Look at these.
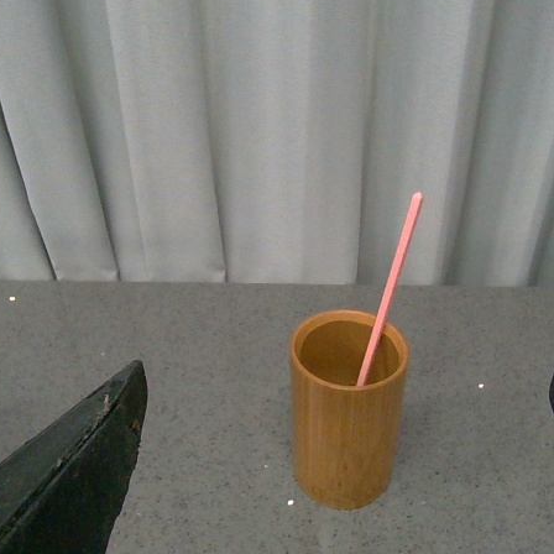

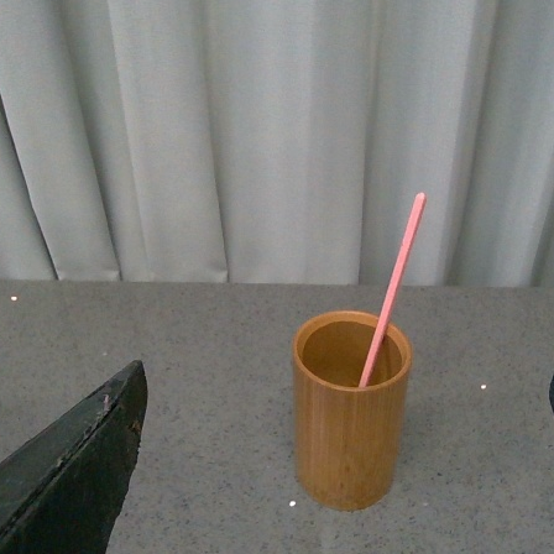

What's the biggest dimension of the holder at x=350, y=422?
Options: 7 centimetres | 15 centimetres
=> 15 centimetres
